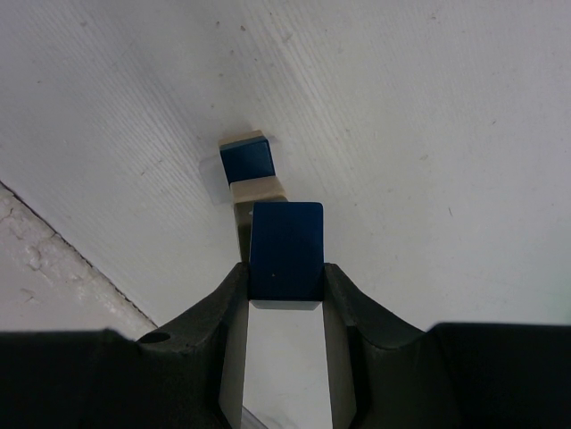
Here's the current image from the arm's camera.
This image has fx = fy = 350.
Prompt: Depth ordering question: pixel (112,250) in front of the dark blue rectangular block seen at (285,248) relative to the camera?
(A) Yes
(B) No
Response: (B) No

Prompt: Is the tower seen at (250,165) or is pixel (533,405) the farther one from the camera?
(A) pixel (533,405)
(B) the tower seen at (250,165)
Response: (B) the tower seen at (250,165)

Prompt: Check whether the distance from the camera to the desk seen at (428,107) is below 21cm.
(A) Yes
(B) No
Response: (B) No

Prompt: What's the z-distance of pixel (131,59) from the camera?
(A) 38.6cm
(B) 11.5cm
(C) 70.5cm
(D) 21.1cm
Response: (D) 21.1cm

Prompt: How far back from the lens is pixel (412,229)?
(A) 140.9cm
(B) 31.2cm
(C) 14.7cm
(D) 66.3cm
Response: (B) 31.2cm

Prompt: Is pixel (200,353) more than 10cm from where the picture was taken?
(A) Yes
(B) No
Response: (B) No

